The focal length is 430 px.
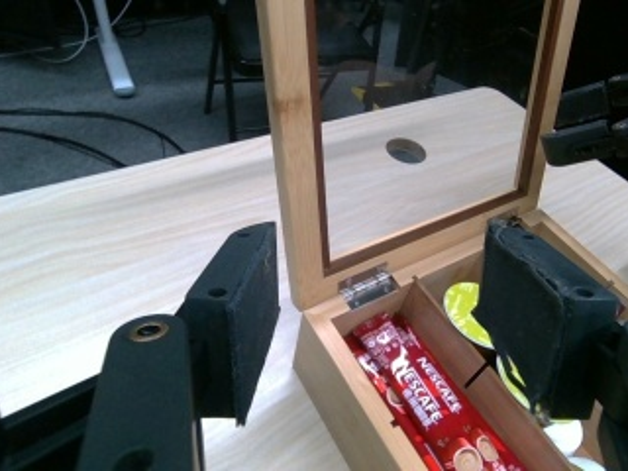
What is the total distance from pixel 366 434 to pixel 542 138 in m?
0.219

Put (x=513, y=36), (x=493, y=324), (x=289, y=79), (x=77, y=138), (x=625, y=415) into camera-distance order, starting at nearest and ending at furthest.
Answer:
(x=625, y=415), (x=493, y=324), (x=289, y=79), (x=513, y=36), (x=77, y=138)

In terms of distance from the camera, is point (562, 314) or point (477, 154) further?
point (477, 154)

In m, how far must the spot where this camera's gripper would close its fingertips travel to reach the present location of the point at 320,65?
0.126

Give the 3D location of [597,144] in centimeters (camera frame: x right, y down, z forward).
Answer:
(18.1, -5.8, 25.7)

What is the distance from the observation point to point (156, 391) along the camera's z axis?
57 millimetres

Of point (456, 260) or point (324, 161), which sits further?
point (456, 260)

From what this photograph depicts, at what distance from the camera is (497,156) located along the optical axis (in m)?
0.307

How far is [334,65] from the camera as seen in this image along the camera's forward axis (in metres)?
0.206

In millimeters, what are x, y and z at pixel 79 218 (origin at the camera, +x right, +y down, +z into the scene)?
(-200, -14, 379)

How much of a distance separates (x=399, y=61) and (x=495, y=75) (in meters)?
0.087

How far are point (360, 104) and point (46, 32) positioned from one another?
5.529 feet

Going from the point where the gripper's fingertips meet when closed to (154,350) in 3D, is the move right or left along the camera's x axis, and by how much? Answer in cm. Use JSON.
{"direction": "left", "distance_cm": 4.1}

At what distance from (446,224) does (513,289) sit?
0.221 m

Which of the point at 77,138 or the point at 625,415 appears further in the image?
the point at 77,138

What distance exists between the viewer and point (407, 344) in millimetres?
278

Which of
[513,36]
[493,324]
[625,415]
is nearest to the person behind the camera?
[625,415]

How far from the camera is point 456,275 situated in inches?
12.17

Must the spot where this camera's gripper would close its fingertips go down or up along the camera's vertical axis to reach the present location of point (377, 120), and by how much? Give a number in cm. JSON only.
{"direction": "up", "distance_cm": 7.2}

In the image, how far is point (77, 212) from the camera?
383 millimetres

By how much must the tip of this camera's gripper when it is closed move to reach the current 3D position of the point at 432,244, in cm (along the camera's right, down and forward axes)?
(6.6, -0.1, 18.3)

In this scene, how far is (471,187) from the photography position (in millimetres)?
305

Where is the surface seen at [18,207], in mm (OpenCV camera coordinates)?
(-251, -24, 380)

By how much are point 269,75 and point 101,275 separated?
0.767ft

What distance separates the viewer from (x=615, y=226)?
45.9cm

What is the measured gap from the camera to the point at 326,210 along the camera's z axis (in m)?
0.239

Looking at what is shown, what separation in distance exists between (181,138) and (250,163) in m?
1.123
